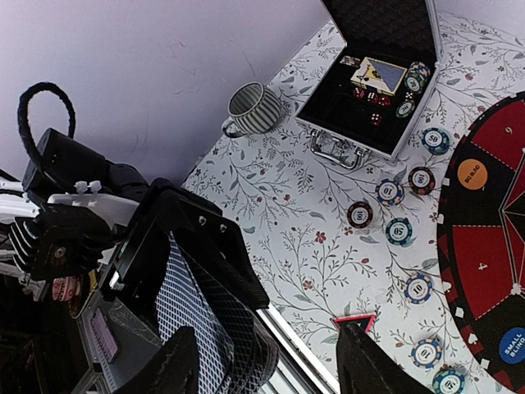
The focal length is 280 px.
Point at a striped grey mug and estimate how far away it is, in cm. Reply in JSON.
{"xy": [252, 116], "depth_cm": 51.9}
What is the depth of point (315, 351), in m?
0.366
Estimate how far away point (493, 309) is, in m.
0.257
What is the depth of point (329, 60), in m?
0.559
